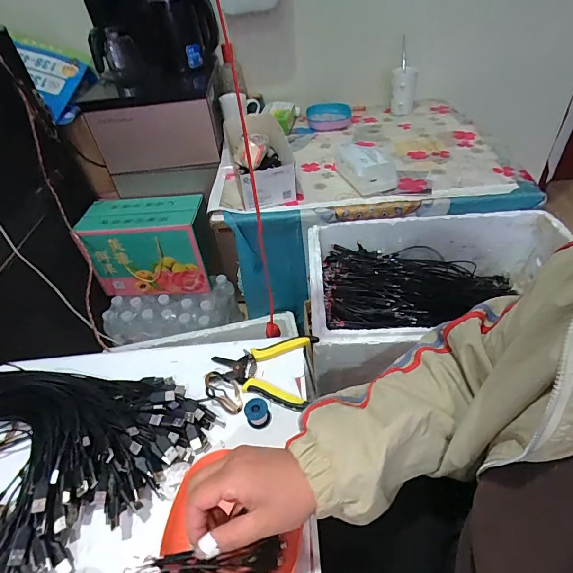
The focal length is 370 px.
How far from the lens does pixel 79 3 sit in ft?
3.62

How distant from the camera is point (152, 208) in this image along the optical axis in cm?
100.4

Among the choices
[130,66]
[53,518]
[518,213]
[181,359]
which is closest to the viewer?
[53,518]

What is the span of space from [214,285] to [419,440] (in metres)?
0.87

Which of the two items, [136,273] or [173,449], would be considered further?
[136,273]

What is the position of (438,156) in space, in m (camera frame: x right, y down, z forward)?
(0.376, -0.322, 0.926)

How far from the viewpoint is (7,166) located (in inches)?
30.29

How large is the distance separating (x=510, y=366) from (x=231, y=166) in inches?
31.15

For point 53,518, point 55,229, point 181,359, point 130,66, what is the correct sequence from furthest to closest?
1. point 130,66
2. point 55,229
3. point 181,359
4. point 53,518

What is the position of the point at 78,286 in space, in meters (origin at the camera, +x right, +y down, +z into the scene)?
(-0.508, 0.001, 0.915)

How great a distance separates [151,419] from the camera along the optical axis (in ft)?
1.52

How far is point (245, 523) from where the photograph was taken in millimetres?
302

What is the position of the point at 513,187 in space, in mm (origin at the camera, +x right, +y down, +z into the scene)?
(491, -214, 808)

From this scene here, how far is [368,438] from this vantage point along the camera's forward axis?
12.43 inches

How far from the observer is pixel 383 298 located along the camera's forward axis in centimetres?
68.5

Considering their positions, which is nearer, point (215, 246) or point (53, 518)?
point (53, 518)

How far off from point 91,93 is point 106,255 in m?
0.45

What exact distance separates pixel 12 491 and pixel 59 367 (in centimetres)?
18.0

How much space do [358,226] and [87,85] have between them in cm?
84.6

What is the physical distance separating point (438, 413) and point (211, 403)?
0.979ft

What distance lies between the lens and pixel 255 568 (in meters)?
0.37

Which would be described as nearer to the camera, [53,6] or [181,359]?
[181,359]

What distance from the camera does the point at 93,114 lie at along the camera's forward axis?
0.91m
